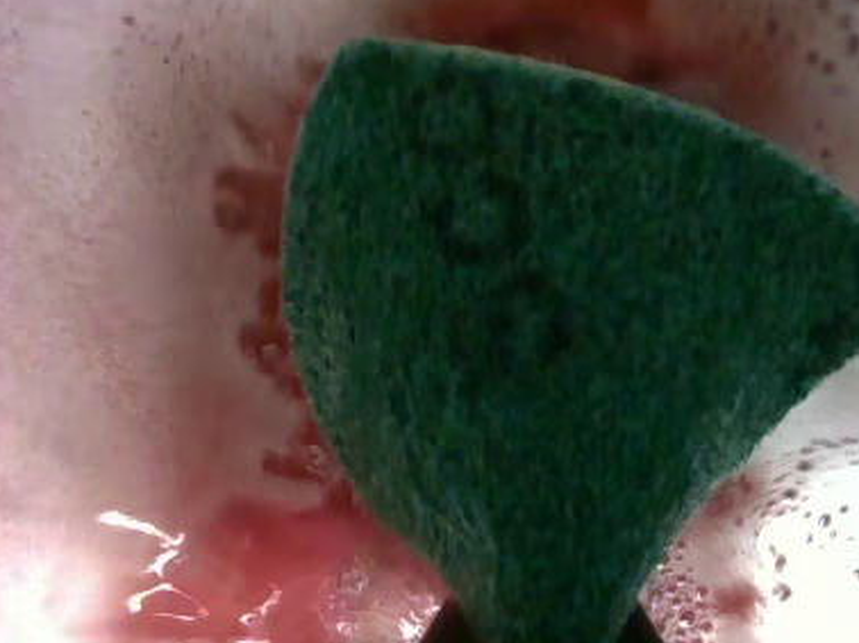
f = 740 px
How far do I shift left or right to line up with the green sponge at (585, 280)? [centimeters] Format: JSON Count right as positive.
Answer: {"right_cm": 0.5}
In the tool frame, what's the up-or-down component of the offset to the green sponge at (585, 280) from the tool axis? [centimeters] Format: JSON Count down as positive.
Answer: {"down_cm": -4.9}
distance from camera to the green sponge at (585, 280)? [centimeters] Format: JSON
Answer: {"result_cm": 6.5}
